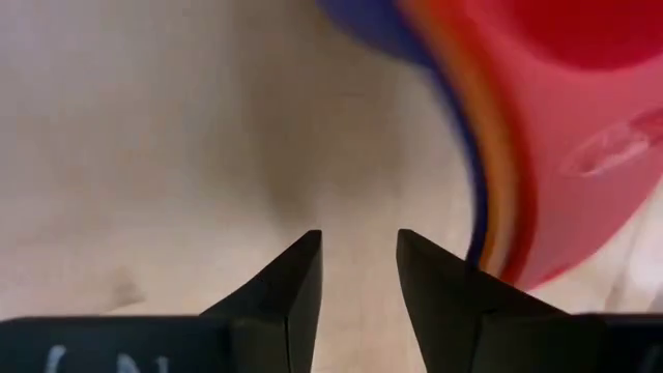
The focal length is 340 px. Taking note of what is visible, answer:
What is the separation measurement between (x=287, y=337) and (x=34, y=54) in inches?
3.20

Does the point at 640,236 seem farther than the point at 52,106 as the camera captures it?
Yes

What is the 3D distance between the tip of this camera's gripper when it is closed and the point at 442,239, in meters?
0.046

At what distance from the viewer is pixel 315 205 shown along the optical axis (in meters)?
0.107

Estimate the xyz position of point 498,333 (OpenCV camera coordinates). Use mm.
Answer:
(27, 24, 55)

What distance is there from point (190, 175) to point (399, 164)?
0.067 meters

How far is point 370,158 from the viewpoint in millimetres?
110

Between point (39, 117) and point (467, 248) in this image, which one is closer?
point (39, 117)

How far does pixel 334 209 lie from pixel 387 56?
5.0cm

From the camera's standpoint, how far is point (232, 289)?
11.2 cm

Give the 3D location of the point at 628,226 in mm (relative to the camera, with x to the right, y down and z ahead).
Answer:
(154, 19, 173)

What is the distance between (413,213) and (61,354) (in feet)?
0.360

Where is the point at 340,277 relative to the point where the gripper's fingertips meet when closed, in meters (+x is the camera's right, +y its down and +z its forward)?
(-0.008, 0.013, 0.015)

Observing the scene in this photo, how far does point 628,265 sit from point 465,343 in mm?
189

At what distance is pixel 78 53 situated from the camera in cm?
7.5

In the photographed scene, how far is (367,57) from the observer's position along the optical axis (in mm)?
96

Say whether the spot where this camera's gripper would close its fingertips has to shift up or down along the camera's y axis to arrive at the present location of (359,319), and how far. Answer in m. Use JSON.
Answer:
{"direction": "down", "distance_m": 0.035}

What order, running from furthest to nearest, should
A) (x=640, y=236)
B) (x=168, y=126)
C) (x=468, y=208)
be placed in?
(x=640, y=236), (x=468, y=208), (x=168, y=126)

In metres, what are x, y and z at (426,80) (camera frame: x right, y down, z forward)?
(0.029, -0.035, 0.107)

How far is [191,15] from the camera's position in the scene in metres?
0.078

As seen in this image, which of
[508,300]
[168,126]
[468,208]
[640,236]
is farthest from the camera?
[640,236]

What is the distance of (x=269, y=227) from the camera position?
0.343 ft

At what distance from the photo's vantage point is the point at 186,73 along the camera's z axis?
83 millimetres

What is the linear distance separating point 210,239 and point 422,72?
83mm

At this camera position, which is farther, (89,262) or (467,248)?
(467,248)

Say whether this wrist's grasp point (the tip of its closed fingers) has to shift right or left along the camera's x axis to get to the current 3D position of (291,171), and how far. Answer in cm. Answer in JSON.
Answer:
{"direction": "left", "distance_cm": 2.3}

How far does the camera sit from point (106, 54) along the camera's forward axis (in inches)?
3.01
